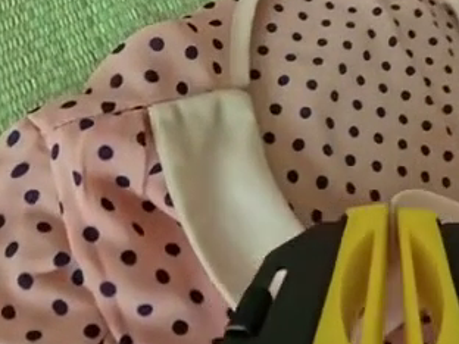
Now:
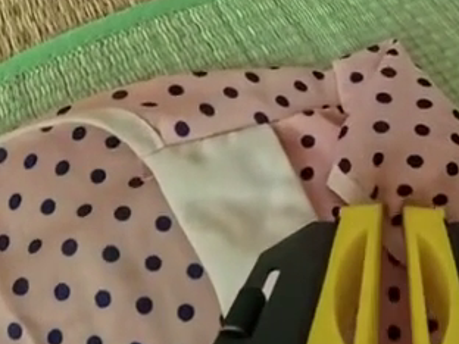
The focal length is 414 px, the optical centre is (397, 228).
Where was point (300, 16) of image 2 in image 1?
out of view
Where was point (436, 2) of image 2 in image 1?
out of view
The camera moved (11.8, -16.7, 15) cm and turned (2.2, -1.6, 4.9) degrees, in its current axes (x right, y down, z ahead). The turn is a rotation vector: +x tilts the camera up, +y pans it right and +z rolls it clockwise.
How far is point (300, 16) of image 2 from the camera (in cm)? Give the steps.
Same point in image 1: out of view, so can't triangulate
Estimated depth ≈ 22.5 cm
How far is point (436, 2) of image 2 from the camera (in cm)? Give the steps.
Same point in image 1: out of view, so can't triangulate
Estimated depth ≈ 28.9 cm
